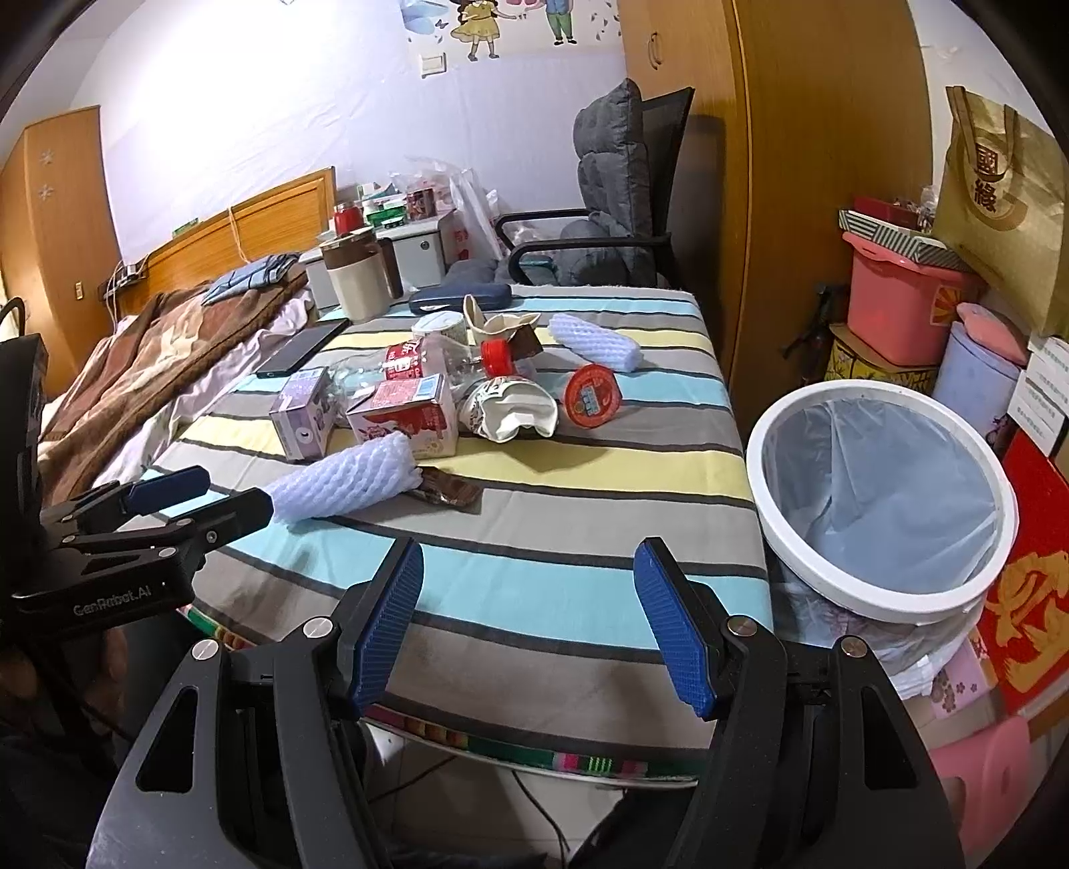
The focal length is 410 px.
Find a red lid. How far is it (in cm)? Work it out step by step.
Position in the image: (592, 404)
Edges: (579, 368), (602, 425)
Size in the image = √((602 - 579)² + (425 - 368)²) = 61 px
Physical size ≈ 4.7 cm
Distance = focal length · physical size / size in the image = 410 · 4.7 / 61 = 31.6 cm
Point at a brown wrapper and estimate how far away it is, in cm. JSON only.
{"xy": [447, 487], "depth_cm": 26.6}
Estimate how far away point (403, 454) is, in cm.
25.1
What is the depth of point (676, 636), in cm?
8.3
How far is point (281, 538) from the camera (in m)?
0.246
